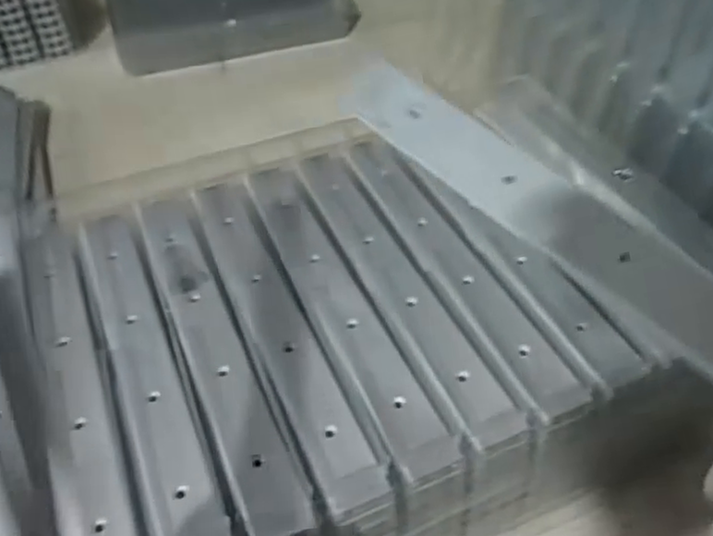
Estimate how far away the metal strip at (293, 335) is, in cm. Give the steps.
Edge pixels: (207, 189), (364, 504)
Real size ≈ 21.1 cm
Size in pixels = sqrt((364 - 207)^2 + (504 - 189)^2) = 352 px
Focal length ≈ 690 px
Depth = focal length * real size / size in pixels = 690 * 21.1 / 352 = 41.4 cm
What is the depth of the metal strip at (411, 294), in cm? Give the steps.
Edge pixels: (305, 163), (503, 442)
Real size ≈ 21.6 cm
Size in pixels = sqrt((503 - 305)^2 + (442 - 163)^2) = 342 px
Depth = focal length * real size / size in pixels = 690 * 21.6 / 342 = 43.6 cm
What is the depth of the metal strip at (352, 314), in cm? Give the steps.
Edge pixels: (254, 175), (436, 470)
Real size ≈ 21.3 cm
Size in pixels = sqrt((436 - 254)^2 + (470 - 175)^2) = 347 px
Depth = focal length * real size / size in pixels = 690 * 21.3 / 347 = 42.4 cm
